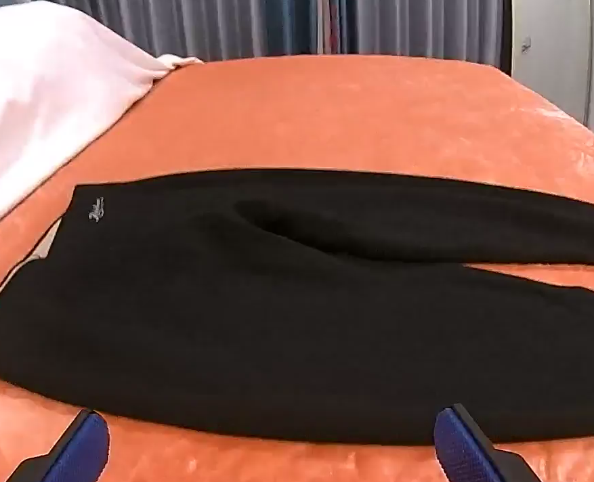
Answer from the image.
Estimate the camera's range to pixel (424, 42).
183.2 cm

pixel (154, 337) vs pixel (439, 277), which is further away
pixel (439, 277)

Check if pixel (147, 165) is closer to camera than pixel (184, 212).
no

What's the distance from my viewpoint to pixel (53, 81)?
73.1 cm

How far is pixel (184, 212) located from pixel (437, 345)?
32.5 cm

Give me the depth of pixel (437, 345).
28.9 cm

